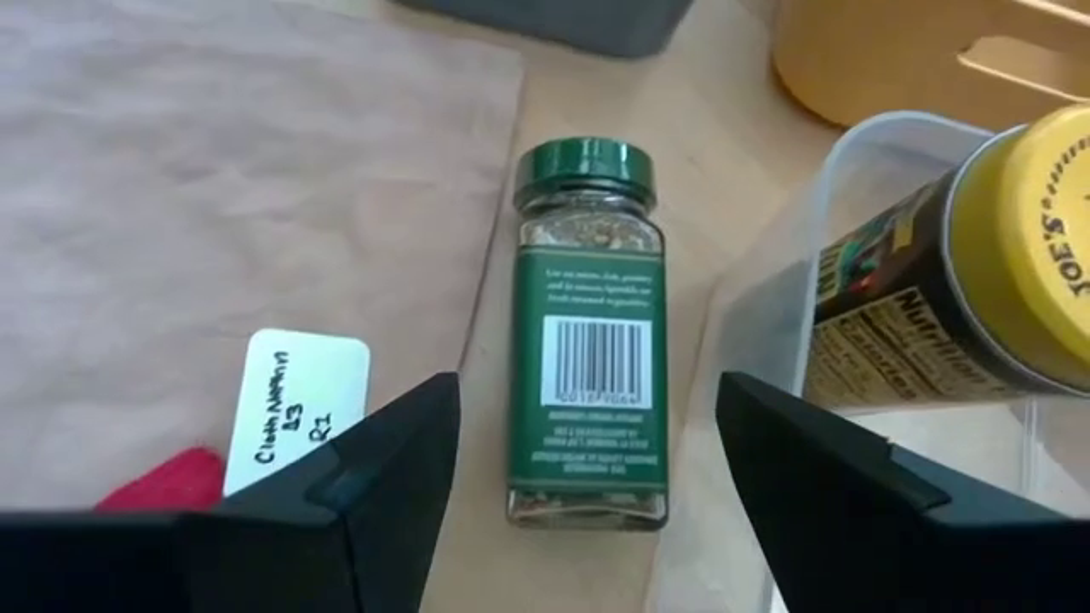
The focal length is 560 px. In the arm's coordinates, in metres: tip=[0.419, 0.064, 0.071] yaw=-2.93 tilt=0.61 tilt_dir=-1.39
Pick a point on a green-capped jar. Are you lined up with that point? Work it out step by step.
Green-capped jar: pixel (585, 338)
Going straight down, the gripper lands at: (583, 408)
Error right in the picture ≈ 0.001 m
Error up in the picture ≈ 0.018 m
Picture right, in the arm's axes = (cos(yaw), sin(yaw)) = (cos(-2.93), sin(-2.93)) = (-0.978, -0.210)
Picture up, in the arm's axes = (-sin(yaw), cos(yaw)) = (0.210, -0.978)
Move = error right × picture right + error up × picture up = 0.001 × (-0.978, -0.210) + 0.018 × (0.210, -0.978) = (0.003, -0.018) m
New position = tip + move = (0.419, 0.064) + (0.003, -0.018) = (0.422, 0.046) m
Length of the move = √(0.003² + (-0.018)²) = 0.018 m
Lined up (within 0.02 m)? 0.018 < 0.02, so yes
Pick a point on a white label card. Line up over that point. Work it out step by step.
White label card: pixel (300, 409)
Going straight down, the gripper lands at: (583, 408)
Error right in the picture ≈ -0.083 m
Error up in the picture ≈ 0.000 m
Picture right, in the arm's axes = (cos(yaw), sin(yaw)) = (cos(-2.93), sin(-2.93)) = (-0.978, -0.210)
Picture up, in the arm's axes = (-sin(yaw), cos(yaw)) = (0.210, -0.978)
Move = error right × picture right + error up × picture up = -0.083 × (-0.978, -0.210) + 0.000 × (0.210, -0.978) = (0.081, 0.017) m
New position = tip + move = (0.419, 0.064) + (0.081, 0.017) = (0.500, 0.081) m
Length of the move = √(0.081² + 0.017²) = 0.083 m
Lined up before the move (within 0.02 m)? 0.083 ≥ 0.02, so no
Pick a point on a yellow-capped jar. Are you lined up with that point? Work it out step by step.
Yellow-capped jar: pixel (971, 271)
Going straight down, the gripper lands at: (583, 408)
Error right in the picture ≈ 0.058 m
Error up in the picture ≈ 0.018 m
Picture right, in the arm's axes = (cos(yaw), sin(yaw)) = (cos(-2.93), sin(-2.93)) = (-0.978, -0.210)
Picture up, in the arm's axes = (-sin(yaw), cos(yaw)) = (0.210, -0.978)
Move = error right × picture right + error up × picture up = 0.058 × (-0.978, -0.210) + 0.018 × (0.210, -0.978) = (-0.053, -0.030) m
New position = tip + move = (0.419, 0.064) + (-0.053, -0.030) = (0.366, 0.034) m
Length of the move = √((-0.053)² + (-0.030)²) = 0.061 m
Lined up (within 0.02 m)? 0.061 ≥ 0.02, so no
